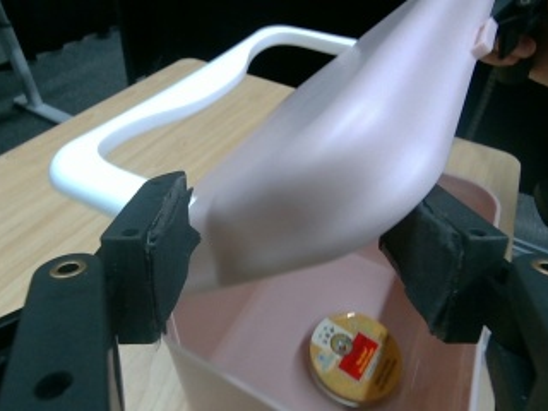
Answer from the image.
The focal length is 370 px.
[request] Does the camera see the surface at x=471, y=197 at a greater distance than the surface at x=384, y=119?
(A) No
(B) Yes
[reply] (B)
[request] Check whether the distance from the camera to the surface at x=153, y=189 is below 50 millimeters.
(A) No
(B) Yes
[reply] (A)
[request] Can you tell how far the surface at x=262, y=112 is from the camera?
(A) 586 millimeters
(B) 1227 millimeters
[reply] (A)
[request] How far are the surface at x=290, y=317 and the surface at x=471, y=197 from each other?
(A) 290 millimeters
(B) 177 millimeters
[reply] (B)
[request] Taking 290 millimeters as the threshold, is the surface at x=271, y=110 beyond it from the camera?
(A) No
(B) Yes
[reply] (B)
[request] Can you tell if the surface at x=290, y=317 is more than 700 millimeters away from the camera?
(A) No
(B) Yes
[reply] (A)
